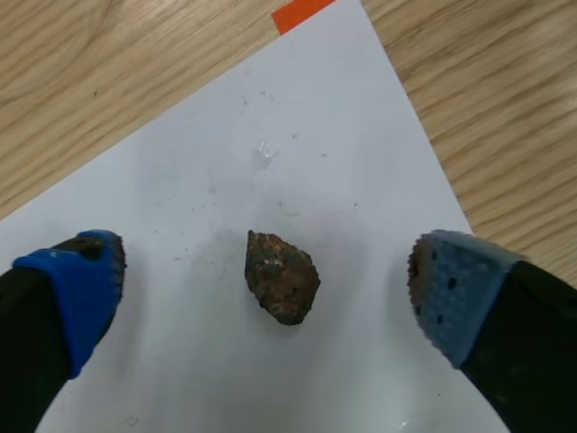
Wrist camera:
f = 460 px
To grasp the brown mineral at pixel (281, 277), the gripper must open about 2.1 cm.
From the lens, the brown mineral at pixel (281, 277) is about 11.4 cm away.
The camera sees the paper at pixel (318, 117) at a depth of 12.3 cm.
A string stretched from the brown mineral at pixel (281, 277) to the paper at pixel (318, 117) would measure 4.5 cm.
